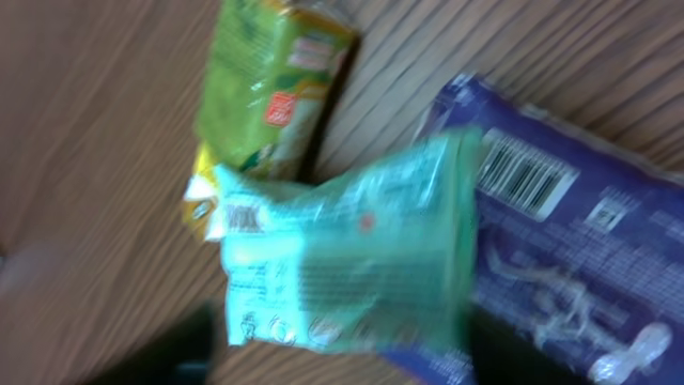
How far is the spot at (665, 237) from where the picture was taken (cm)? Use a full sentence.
From the lens, the spot at (665, 237) is about 11.1 cm away.
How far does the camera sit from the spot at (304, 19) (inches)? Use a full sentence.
From where the picture was taken, the spot at (304, 19) is about 5.4 in away.
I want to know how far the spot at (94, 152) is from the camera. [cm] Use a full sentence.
The camera is separated from the spot at (94, 152) by 26.1 cm.
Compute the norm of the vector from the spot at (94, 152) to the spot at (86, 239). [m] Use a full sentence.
The vector from the spot at (94, 152) to the spot at (86, 239) has a length of 0.077 m.
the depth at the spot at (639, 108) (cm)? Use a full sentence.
Looking through the camera, the spot at (639, 108) is about 15.0 cm away.
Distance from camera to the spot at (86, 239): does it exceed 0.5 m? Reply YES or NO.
NO
